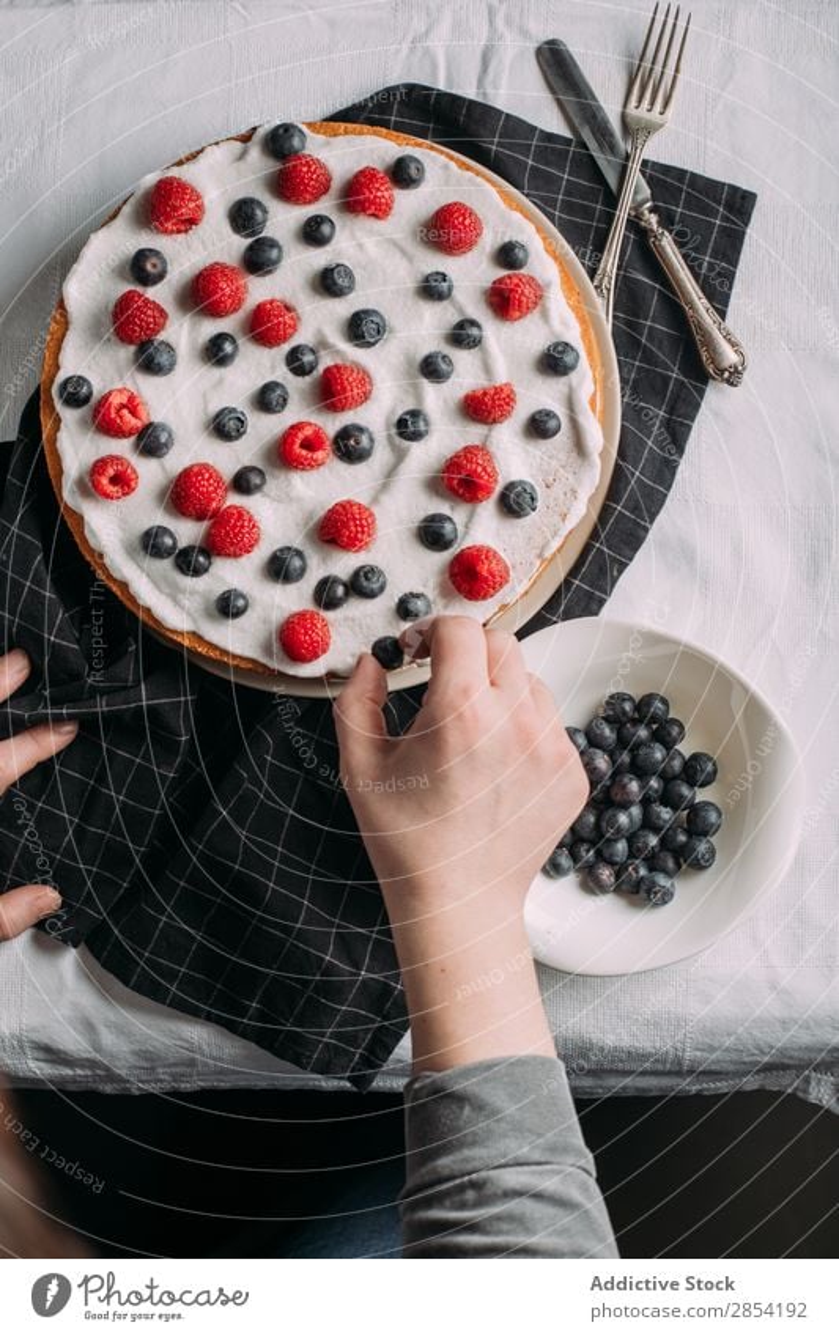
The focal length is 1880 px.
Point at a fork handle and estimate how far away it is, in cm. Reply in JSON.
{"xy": [619, 224], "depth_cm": 85.4}
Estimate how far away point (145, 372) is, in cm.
81.6
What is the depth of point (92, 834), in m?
0.853
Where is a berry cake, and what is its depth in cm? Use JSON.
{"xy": [317, 397], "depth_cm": 81.9}
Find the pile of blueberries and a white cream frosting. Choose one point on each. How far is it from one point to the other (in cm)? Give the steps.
Pile of blueberries: at (638, 803), depth ≈ 83.7 cm
White cream frosting: at (394, 391), depth ≈ 81.7 cm
Gap across the image ≈ 21.0 cm
Depth gap = 83.7 − 81.7 = 2.0 cm
Total distance = √(gap across the image² + depth gap²) = √(21.0² + 2.0²) = 21.1 cm
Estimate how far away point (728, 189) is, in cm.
87.0
